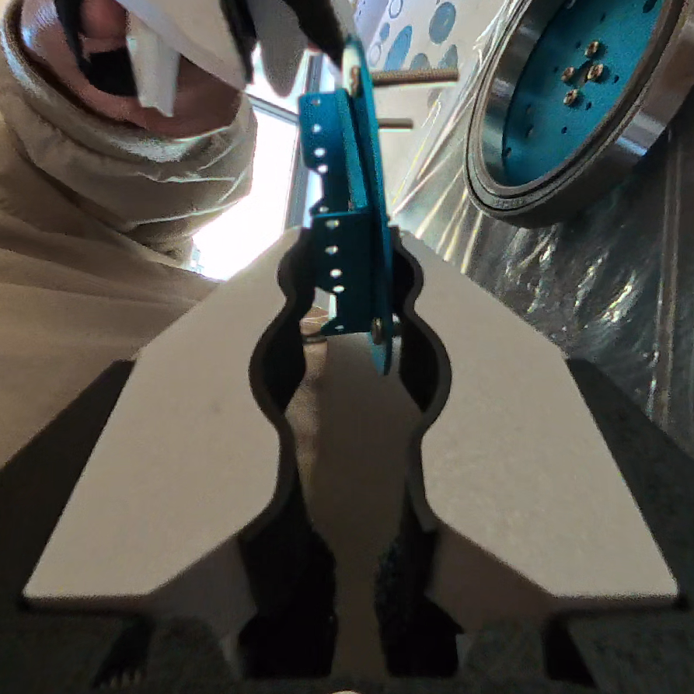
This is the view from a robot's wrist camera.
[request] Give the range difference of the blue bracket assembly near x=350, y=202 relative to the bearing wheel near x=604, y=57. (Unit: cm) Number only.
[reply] -3.6
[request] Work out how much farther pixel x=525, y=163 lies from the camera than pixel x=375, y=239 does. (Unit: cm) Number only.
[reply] 6.7
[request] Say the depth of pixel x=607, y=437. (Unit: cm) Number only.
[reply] 8.2
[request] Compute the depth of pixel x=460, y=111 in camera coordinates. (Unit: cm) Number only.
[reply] 26.2
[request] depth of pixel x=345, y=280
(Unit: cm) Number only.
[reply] 13.4
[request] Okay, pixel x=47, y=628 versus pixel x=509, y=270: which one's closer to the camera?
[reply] pixel x=47, y=628
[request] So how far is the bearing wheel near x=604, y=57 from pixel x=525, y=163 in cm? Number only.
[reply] 3.7
